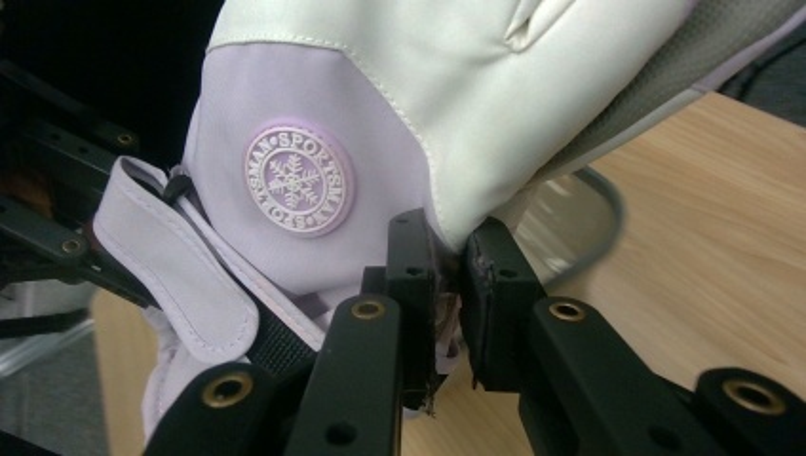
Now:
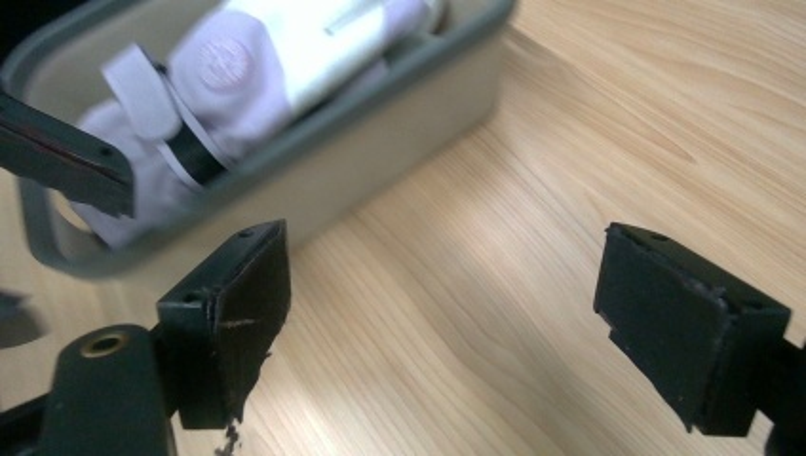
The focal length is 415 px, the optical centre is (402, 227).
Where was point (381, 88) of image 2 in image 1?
hidden
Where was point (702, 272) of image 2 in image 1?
on the gripper
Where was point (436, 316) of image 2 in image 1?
out of view
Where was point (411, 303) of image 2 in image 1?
out of view
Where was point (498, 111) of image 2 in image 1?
[585, 291]
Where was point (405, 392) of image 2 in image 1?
out of view
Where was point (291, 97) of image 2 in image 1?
hidden
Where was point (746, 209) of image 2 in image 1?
out of view
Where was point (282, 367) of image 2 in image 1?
out of view
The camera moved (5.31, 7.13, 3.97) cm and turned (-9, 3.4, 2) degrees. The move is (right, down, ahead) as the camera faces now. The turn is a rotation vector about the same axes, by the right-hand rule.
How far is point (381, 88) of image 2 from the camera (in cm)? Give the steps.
In image 1: hidden, so can't triangulate
Depth ≈ 18.5 cm
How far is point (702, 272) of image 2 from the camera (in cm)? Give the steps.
In image 1: it moves with the camera, so can't triangulate
Depth ≈ 7.2 cm
